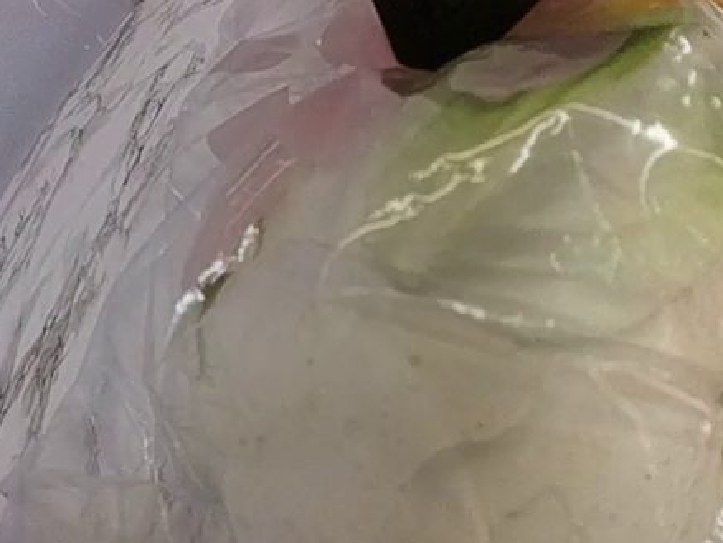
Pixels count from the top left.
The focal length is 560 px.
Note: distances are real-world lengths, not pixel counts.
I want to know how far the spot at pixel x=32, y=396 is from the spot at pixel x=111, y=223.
approximately 4.0 inches

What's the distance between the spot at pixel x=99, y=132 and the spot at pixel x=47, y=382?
approximately 7.9 inches

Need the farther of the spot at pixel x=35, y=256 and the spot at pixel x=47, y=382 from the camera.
the spot at pixel x=35, y=256

